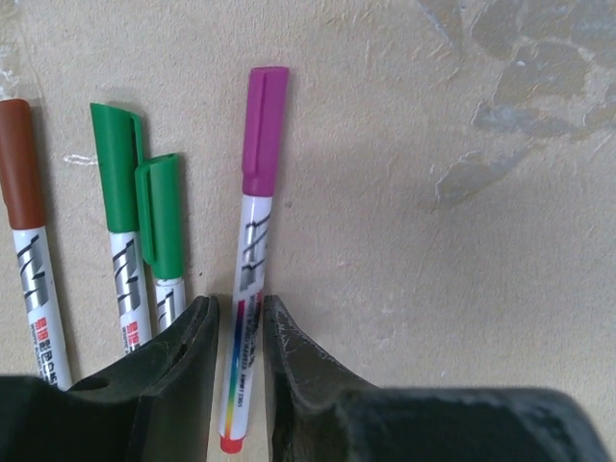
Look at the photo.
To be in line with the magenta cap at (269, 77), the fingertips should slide 0.009 meters to the right.
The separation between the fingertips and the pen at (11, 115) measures 0.097 meters.
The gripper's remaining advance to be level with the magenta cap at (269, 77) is 0.039 meters.
